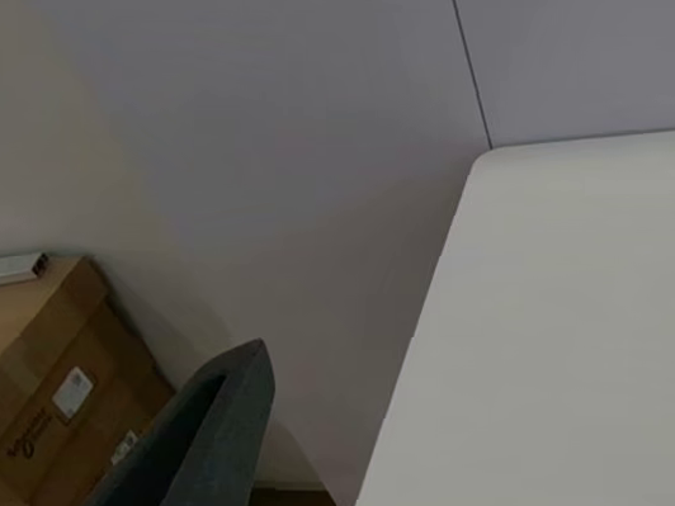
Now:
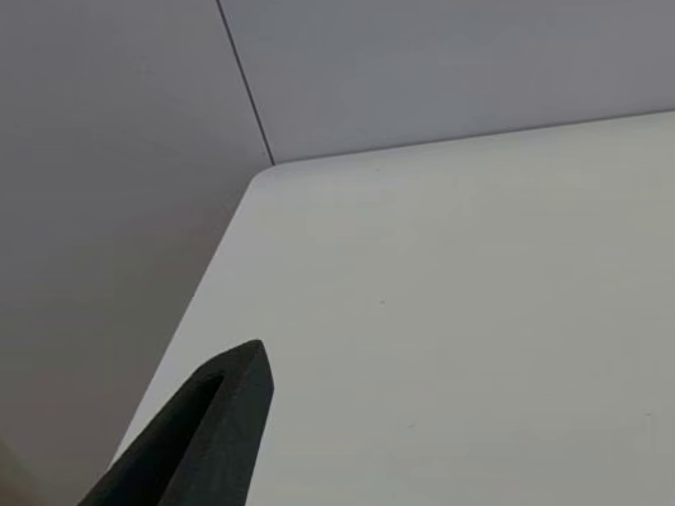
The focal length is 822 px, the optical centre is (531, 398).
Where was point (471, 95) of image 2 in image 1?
out of view
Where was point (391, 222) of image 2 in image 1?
[598, 221]
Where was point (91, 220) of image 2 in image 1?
[333, 187]
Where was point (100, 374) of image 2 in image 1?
[329, 312]
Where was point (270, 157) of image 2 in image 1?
[489, 142]
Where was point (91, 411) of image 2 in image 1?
[319, 341]
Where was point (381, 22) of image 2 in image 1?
[599, 26]
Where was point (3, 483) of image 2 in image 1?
hidden
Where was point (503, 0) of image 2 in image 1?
out of view
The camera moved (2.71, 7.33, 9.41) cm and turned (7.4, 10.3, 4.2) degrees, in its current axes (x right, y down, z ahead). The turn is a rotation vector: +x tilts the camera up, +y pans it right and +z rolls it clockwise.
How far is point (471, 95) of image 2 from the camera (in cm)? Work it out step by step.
Match in image 1: out of view, so can't triangulate
Estimated depth ≈ 70.4 cm
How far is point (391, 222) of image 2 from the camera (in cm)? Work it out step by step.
Match in image 1: (598, 221)
Lens distortion: small
Without the rotation = (598, 221) rotated by (-7.4, -10.3, -4.2) degrees = (441, 331)
Parallax in y = 331 − 222 = 109 px
Pixels from centre = 331 − 398 = -67 px
Depth = (focal length × move down − pixels from centre × move ahead) / parallax = (822 × 7.33 − (-67) × 9.41) / 109 = (6025.26 − (-630.47)) / 109 = 6655.73 / 109 = 61.1 cm
